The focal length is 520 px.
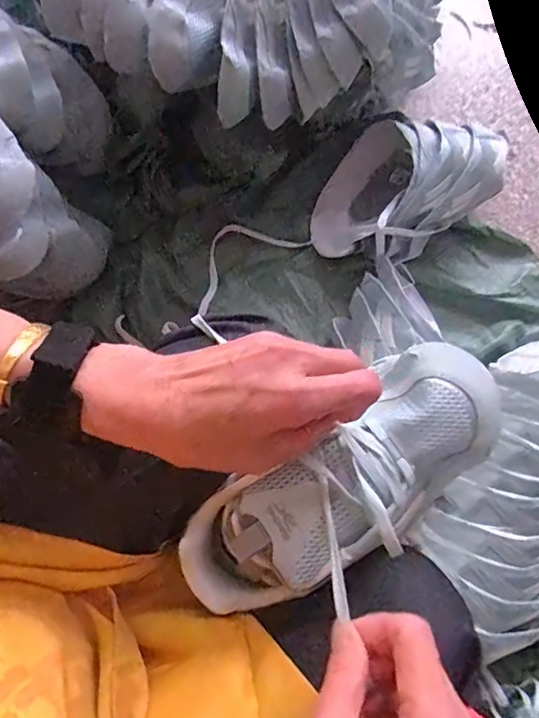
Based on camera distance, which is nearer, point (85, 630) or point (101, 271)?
point (85, 630)

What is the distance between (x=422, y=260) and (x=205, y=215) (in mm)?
343

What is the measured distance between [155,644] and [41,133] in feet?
1.992

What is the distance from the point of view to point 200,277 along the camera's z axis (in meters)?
0.847

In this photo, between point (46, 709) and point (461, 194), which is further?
point (461, 194)

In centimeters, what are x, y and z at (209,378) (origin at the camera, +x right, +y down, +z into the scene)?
(-3.1, 1.0, 27.4)

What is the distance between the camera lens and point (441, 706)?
0.231 metres

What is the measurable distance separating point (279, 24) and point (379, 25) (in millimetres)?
117

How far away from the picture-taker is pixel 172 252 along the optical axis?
83.4 centimetres

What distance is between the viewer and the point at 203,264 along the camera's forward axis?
0.844 metres

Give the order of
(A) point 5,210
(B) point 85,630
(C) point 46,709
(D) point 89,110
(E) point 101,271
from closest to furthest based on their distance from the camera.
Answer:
(C) point 46,709 → (B) point 85,630 → (A) point 5,210 → (D) point 89,110 → (E) point 101,271

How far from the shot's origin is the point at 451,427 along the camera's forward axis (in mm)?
339

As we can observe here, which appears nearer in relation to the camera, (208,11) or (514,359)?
(208,11)

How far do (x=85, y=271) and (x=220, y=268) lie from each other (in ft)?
0.695

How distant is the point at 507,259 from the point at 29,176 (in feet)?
2.249

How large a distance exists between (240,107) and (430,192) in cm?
30.3

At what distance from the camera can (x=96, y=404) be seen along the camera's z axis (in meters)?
0.264

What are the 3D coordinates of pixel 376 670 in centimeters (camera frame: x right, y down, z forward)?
(5.6, 16.2, 27.1)

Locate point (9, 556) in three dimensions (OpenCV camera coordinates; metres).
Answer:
(-0.157, 0.120, 0.317)

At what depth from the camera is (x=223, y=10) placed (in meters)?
0.560

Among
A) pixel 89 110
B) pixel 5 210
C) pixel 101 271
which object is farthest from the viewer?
pixel 101 271

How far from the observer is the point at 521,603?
0.585 m

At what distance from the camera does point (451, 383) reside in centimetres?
34.2
